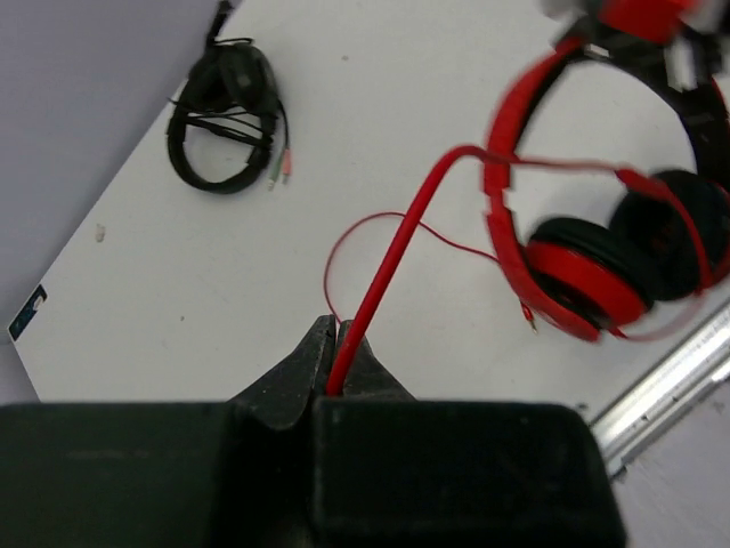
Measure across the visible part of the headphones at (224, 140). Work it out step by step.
Real size ≈ 18.7 cm
Edge pixels: (202, 189), (264, 56)
Apparent size = √((264 - 202)² + (189 - 56)²) = 147 px
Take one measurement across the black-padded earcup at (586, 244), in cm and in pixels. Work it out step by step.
Real size ≈ 7.8 cm
Edge pixels: (545, 221), (662, 288)
Apparent size = √((662 - 545)² + (288 - 221)²) = 135 px
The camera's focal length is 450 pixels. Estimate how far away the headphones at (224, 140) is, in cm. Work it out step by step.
Depth = focal length × real size / apparent size = 450 × 18.7 / 147 = 57.2 cm
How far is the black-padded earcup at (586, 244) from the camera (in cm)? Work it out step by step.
Depth = focal length × real size / apparent size = 450 × 7.8 / 135 = 26.0 cm
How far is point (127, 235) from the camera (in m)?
0.688
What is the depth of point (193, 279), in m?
0.620
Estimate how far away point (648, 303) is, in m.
0.266
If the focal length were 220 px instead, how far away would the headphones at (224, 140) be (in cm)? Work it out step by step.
Depth = focal length × real size / apparent size = 220 × 18.7 / 147 = 28.0 cm
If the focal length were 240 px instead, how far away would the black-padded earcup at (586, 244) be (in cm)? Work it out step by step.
Depth = focal length × real size / apparent size = 240 × 7.8 / 135 = 13.9 cm
